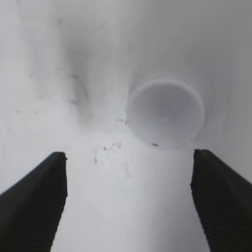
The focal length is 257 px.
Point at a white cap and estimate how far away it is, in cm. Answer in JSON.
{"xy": [165, 113], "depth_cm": 12.8}
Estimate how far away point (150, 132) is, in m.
0.133
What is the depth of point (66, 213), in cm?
17.8
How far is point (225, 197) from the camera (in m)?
0.085
